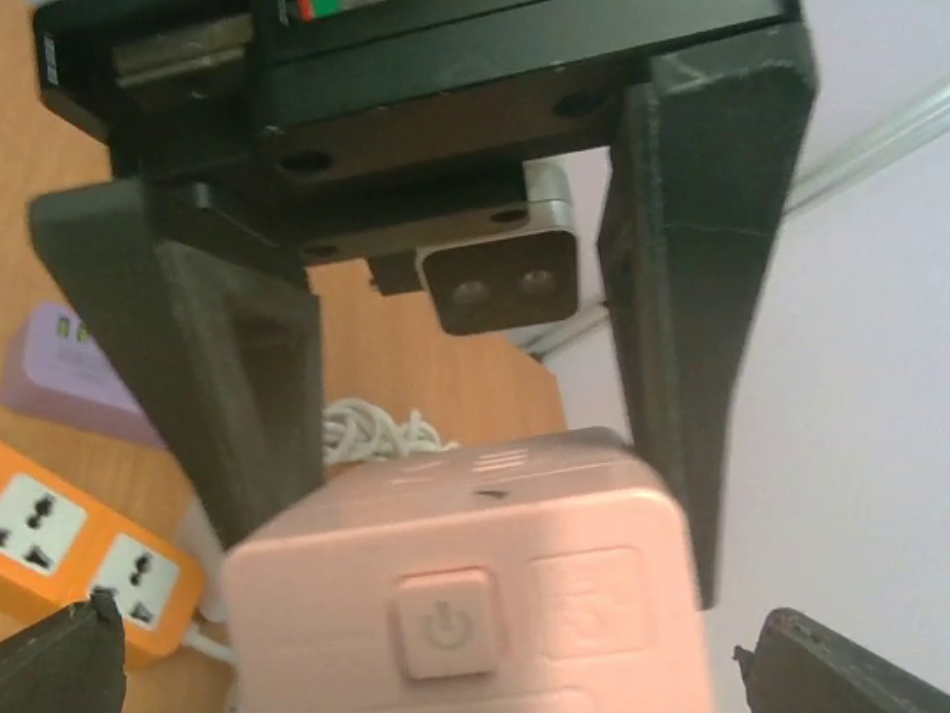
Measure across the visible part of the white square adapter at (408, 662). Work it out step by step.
True size: about 5.7 cm
Edge pixels: (243, 686), (700, 622)
Size in the image = sqrt((700 - 243)^2 + (686 - 622)^2) = 461 px
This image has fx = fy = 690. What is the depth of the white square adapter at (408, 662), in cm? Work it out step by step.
Distance from the camera = focal length * true size / size in the image = 690 * 5.7 / 461 = 8.5 cm
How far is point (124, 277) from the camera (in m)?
0.10
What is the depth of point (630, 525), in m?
0.08
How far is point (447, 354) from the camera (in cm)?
66.7
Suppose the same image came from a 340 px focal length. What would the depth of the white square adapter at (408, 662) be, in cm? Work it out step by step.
Distance from the camera = focal length * true size / size in the image = 340 * 5.7 / 461 = 4.2 cm
